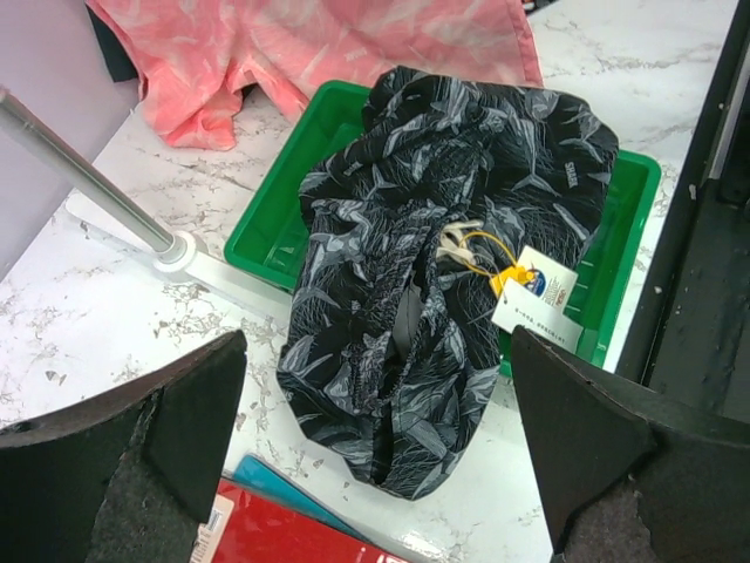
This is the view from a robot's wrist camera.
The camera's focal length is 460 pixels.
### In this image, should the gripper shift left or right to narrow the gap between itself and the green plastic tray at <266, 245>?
left

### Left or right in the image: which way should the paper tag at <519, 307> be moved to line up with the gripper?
left

